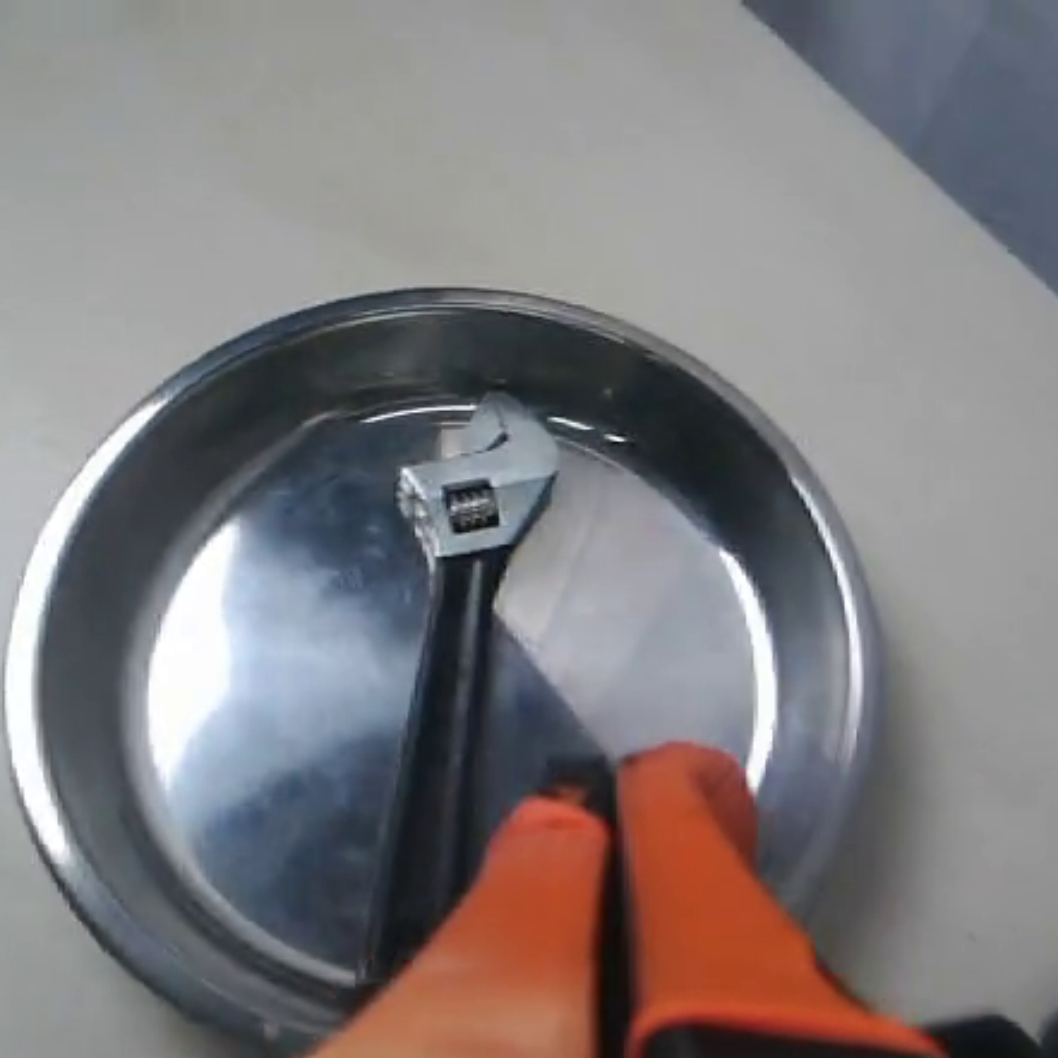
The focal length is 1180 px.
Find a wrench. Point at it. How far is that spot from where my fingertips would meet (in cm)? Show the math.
Where the fingertips would meet: pixel (615, 834), depth ≈ 12.0 cm
Wrench: pixel (457, 648), depth ≈ 34.5 cm
Ahead = object depth − fingertip depth = 34.5 − 12.0 = 22.5 cm
Right of the fingertips ≈ -4.7 cm
Down from the fingertips ≈ 0.6 cm
Total distance = √(ahead² + right² + down²) = √(22.5² + (-4.7)² + 0.6²) = 23.0 cm
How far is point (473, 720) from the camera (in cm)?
33.7
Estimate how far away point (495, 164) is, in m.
0.46
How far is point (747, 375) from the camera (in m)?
0.43
